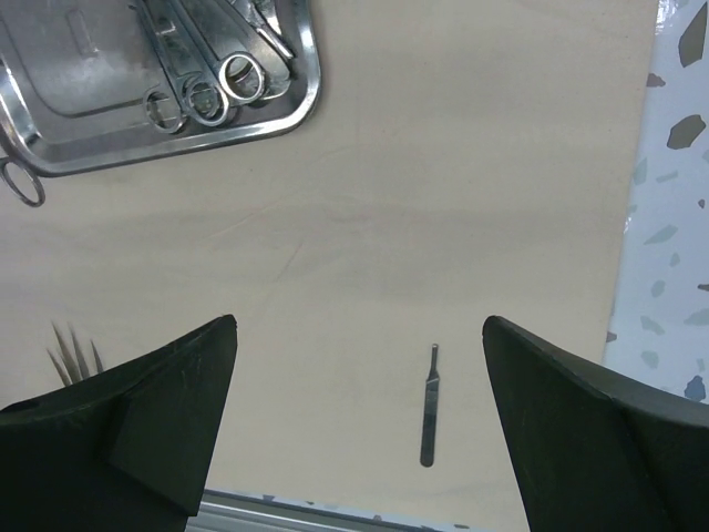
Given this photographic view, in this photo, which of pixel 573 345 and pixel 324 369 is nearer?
pixel 573 345

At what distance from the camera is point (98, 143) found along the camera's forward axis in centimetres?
30.3

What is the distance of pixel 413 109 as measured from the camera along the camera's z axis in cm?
25.1

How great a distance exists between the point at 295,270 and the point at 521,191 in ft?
0.527

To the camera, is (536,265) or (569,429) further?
(536,265)

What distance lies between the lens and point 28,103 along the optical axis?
0.302 m

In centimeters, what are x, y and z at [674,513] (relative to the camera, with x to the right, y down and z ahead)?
(4.5, 3.5, 6.3)

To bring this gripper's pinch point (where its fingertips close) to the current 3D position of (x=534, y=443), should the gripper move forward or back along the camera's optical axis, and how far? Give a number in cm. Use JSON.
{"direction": "back", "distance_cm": 4.4}

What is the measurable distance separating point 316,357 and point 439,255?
0.429ft

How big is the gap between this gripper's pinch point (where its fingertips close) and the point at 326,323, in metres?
0.183

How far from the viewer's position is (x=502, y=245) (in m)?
0.275

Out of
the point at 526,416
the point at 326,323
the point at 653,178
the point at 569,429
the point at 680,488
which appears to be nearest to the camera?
the point at 680,488

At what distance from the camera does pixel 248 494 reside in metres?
0.444

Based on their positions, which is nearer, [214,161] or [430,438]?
[214,161]

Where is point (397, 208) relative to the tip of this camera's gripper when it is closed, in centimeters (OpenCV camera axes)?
(2.3, -5.9, 13.0)

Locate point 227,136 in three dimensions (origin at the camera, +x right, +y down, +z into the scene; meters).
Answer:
(-0.088, -0.088, 0.280)

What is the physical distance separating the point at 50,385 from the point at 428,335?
0.389 meters

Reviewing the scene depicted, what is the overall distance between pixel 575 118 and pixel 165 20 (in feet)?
0.803

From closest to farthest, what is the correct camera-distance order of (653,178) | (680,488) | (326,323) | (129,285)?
(680,488) < (653,178) < (326,323) < (129,285)

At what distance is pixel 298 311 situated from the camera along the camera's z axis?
0.330 m

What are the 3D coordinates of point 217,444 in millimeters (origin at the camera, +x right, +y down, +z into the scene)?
(-141, 166, 418)

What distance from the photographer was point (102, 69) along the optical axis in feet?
0.919

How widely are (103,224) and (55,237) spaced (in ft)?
0.171

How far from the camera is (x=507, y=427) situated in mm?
126

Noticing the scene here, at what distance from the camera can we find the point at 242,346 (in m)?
0.357

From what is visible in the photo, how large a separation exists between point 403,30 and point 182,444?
227mm

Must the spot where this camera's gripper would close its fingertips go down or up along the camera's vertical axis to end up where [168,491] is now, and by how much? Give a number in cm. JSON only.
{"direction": "down", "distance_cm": 3.2}
